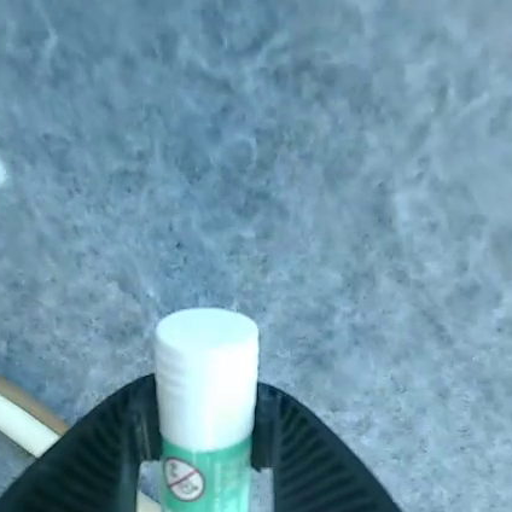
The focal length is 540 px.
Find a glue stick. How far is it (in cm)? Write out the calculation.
Position in the image: (207, 352)
Opposite edges: (163, 443), (250, 443)
Span in pixels = 250 - 163 = 87 px
Real span ≈ 1.9 cm
Distance = focal length · real span / span in pixels = 540 · 1.9 / 87 = 11.8 cm
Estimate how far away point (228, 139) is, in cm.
15.7
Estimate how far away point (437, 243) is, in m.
0.168
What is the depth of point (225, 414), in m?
0.112
